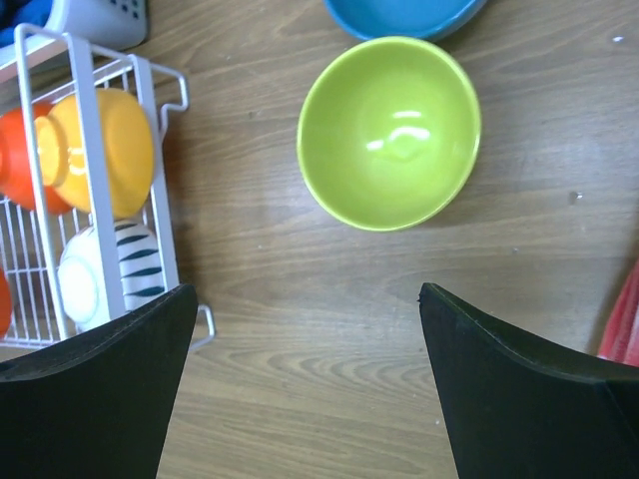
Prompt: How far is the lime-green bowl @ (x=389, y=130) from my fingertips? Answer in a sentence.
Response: The distance from the fingertips to the lime-green bowl @ (x=389, y=130) is 15.8 centimetres.

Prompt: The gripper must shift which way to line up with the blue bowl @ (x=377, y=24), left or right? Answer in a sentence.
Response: To center on the blue bowl @ (x=377, y=24), the arm must translate right.

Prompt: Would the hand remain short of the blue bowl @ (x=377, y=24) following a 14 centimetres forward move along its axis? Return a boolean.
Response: True

